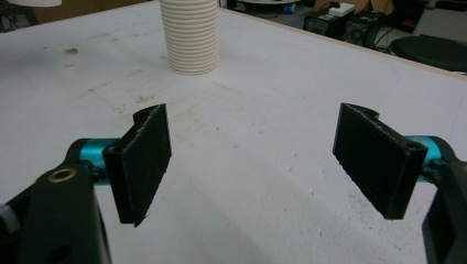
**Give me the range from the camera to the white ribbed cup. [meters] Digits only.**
0.290

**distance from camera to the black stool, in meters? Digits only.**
0.887

